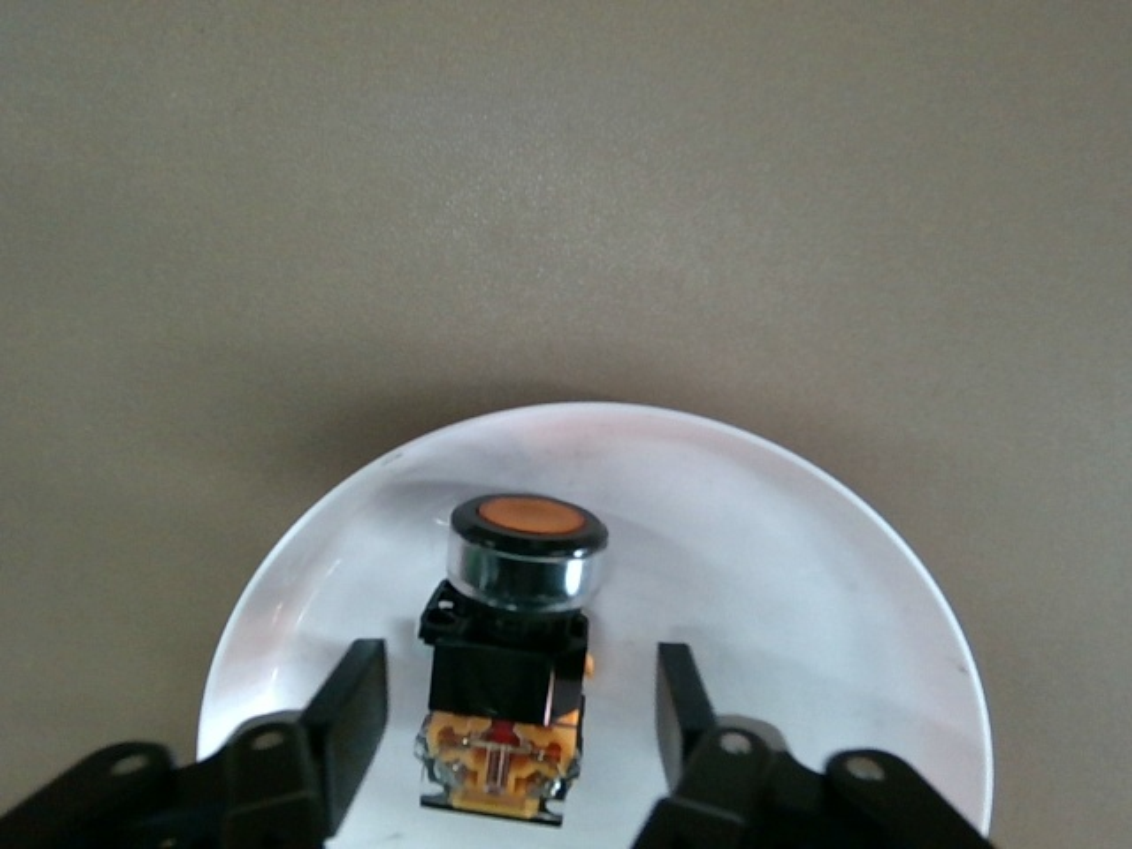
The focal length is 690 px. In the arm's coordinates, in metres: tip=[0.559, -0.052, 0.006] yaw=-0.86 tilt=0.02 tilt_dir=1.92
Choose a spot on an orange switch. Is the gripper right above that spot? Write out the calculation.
Orange switch: at (512, 664)
Going straight down, the gripper lands at: (525, 676)
Offset right in the image ≈ 0.000 m
Offset up in the image ≈ 0.013 m
Image right, in the arm's axes = (cos(yaw), sin(yaw)) = (cos(-0.86), sin(-0.86)) = (0.652, -0.758)
Image up, in the arm's axes = (-sin(yaw), cos(yaw)) = (0.758, 0.652)
Move = offset right · image right + offset up · image up = 0.000 · (0.652, -0.758) + 0.013 · (0.758, 0.652) = (0.010, 0.008) m
Goal = tip + move = (0.559, -0.052) + (0.010, 0.008) = (0.569, -0.044) m
Distance to move = √(0.010² + 0.008²) = 0.013 m
Lined up (within 0.02 m)? 0.013 < 0.02, so yes
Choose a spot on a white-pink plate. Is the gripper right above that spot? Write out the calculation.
White-pink plate: at (832, 584)
Going straight down, the gripper lands at: (525, 676)
Offset right in the image ≈ 0.073 m
Offset up in the image ≈ 0.023 m
Image right, in the arm's axes = (cos(yaw), sin(yaw)) = (cos(-0.86), sin(-0.86)) = (0.652, -0.758)
Image up, in the arm's axes = (-sin(yaw), cos(yaw)) = (0.758, 0.652)
Move = offset right · image right + offset up · image up = 0.073 · (0.652, -0.758) + 0.023 · (0.758, 0.652) = (0.065, -0.040) m
Goal = tip + move = (0.559, -0.052) + (0.065, -0.040) = (0.624, -0.092) m
Distance to move = √(0.065² + (-0.040)²) = 0.076 m
Lined up (within 0.02 m)? 0.076 ≥ 0.02, so no
